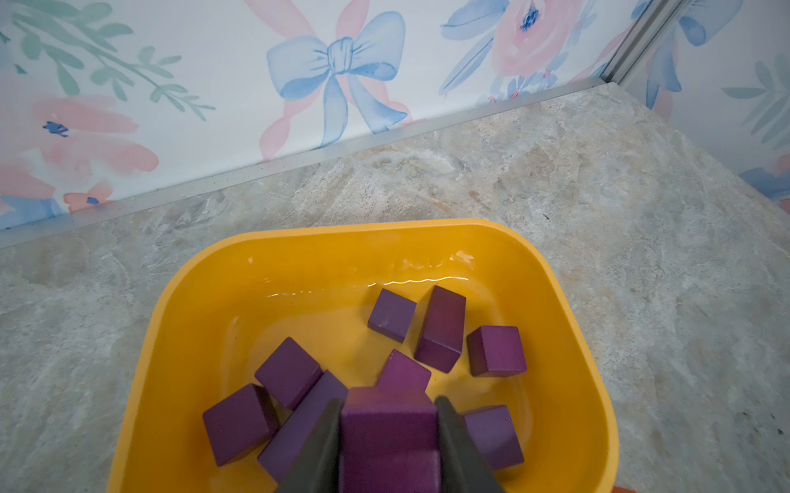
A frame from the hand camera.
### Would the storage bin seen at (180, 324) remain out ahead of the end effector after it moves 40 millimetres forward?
Yes.

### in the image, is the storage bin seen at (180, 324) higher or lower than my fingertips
Higher.

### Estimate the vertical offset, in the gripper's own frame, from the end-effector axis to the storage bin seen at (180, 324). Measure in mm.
20 down

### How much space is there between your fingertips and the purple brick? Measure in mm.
21

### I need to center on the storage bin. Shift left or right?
left

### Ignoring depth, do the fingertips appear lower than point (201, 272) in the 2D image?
Yes.

